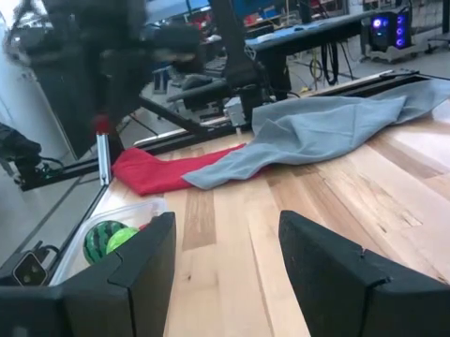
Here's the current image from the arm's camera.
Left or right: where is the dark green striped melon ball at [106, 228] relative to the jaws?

Left

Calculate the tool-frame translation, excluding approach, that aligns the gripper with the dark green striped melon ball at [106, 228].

0.122 m to the left, 0.136 m down

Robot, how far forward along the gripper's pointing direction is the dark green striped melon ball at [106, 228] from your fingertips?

0.218 m

